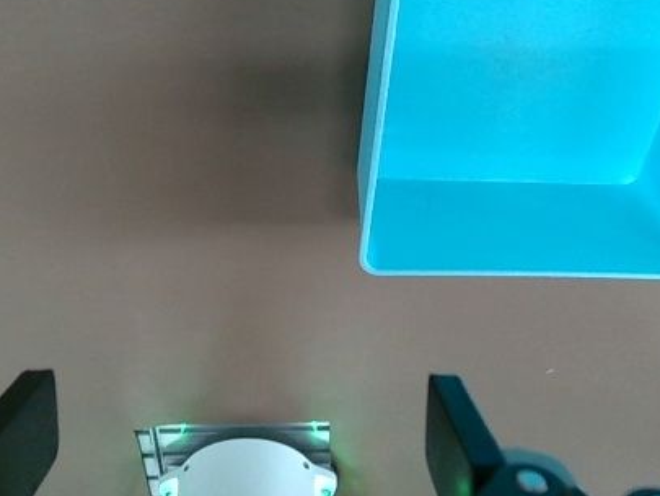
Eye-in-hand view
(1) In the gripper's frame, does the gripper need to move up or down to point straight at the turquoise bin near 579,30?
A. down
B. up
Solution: B.
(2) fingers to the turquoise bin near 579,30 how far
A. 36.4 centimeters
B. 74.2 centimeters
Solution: A.
